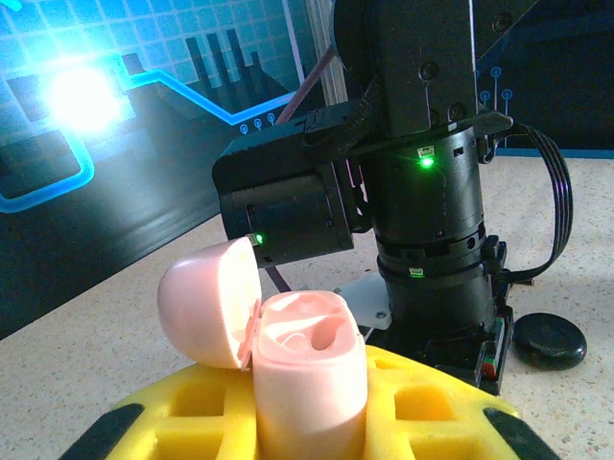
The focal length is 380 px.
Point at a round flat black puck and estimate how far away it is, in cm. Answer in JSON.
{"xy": [549, 340], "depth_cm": 27.4}
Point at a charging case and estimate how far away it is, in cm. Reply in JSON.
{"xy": [309, 388], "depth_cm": 5.7}
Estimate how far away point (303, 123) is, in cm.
18.5
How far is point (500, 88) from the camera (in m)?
0.645
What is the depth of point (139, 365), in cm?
38.2
